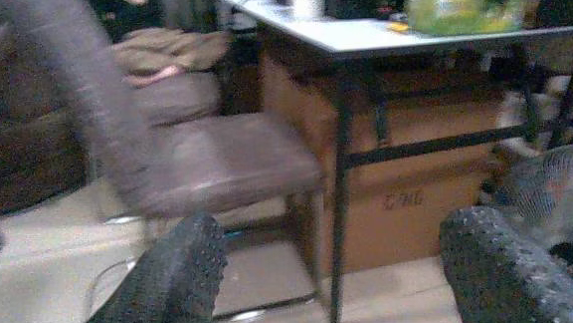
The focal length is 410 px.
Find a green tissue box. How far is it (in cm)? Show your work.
Pixel: (437, 12)
Edge pixels: (406, 12), (523, 12)
Apparent span = 523 − 406 = 117 px
Real span ≈ 21.6 cm
Distance from the camera = focal length × real span ÷ apparent span = 410 × 21.6 ÷ 117 = 75.7 cm
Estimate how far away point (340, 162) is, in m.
0.828
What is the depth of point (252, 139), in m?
1.054
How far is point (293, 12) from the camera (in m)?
1.003
